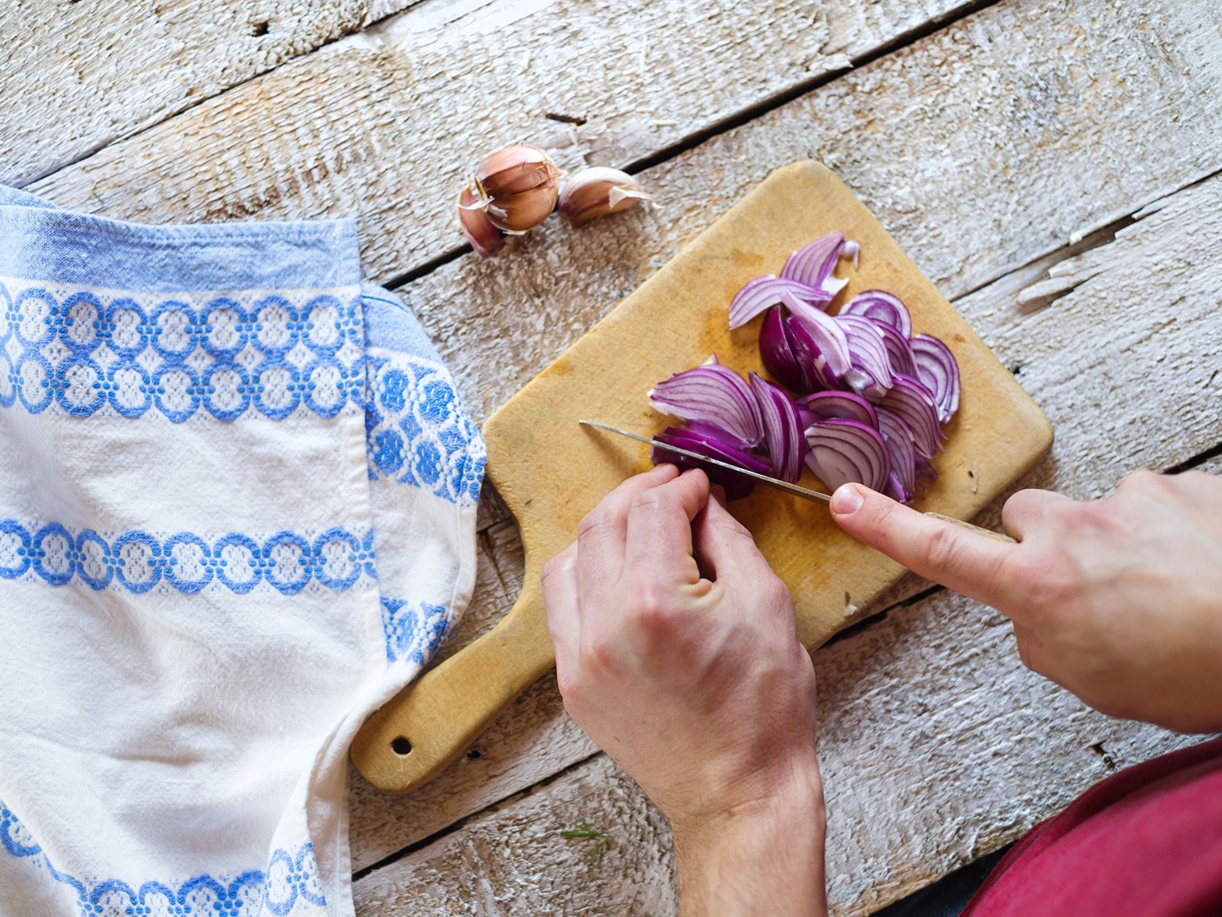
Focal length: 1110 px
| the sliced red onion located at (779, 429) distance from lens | 47.5cm |
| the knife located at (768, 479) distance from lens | 46.2cm |
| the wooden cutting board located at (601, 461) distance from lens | 48.9cm |
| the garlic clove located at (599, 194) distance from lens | 49.9cm |
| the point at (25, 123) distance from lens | 51.7cm |
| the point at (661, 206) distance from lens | 51.4cm |
